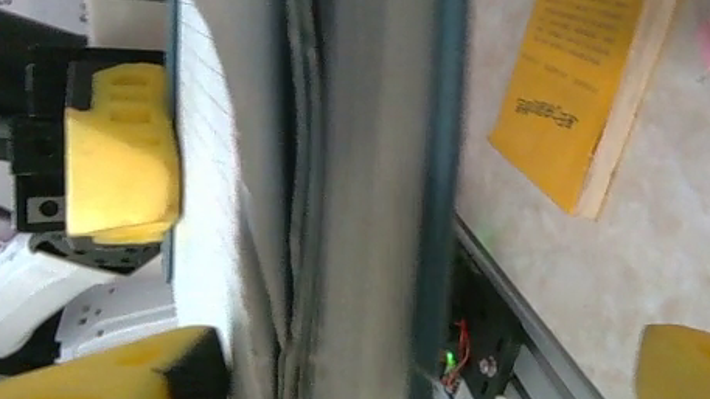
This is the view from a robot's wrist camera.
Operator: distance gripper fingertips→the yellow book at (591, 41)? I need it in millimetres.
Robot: 311 mm
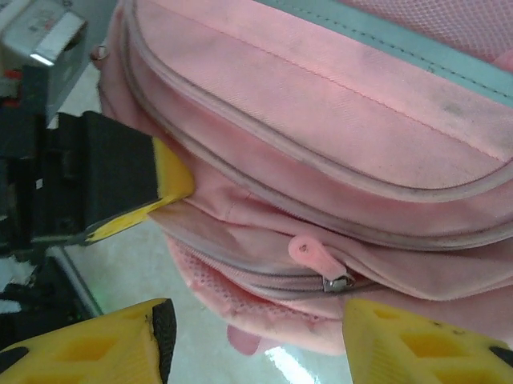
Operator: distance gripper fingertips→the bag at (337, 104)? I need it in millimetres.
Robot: 93 mm
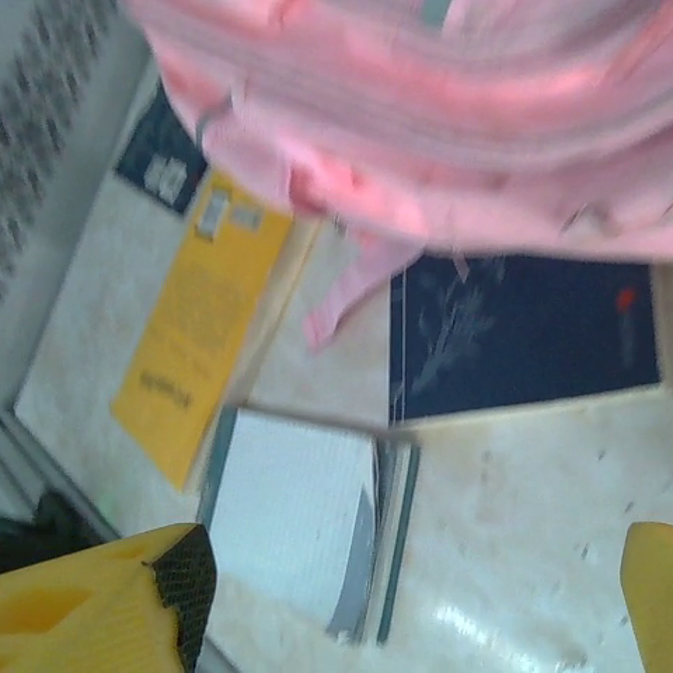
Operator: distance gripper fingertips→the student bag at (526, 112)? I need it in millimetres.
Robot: 130 mm
